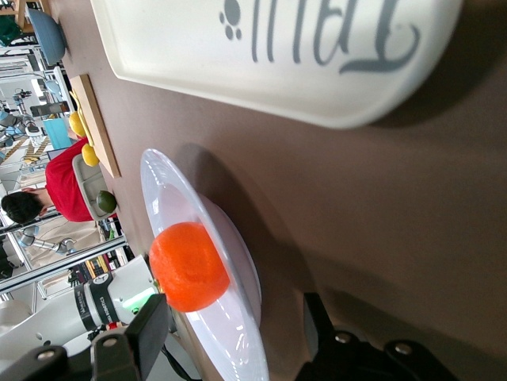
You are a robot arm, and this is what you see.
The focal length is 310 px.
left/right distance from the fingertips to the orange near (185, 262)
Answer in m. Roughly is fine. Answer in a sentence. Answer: The side offset from the fingertips to the orange near (185, 262) works out to 0.04 m left.
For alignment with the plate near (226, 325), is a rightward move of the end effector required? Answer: No.
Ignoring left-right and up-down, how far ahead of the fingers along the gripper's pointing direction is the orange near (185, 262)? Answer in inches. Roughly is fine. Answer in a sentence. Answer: The axial distance from the jaws to the orange near (185, 262) is 2 in.
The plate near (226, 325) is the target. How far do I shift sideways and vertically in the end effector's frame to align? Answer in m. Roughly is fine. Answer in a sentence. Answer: The in-plane displacement from the gripper axis to the plate near (226, 325) amounts to 0.02 m left and 0.08 m down.
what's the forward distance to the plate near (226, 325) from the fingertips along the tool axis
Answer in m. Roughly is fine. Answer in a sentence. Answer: The forward distance from the fingertips along the approach axis to the plate near (226, 325) is 0.11 m.
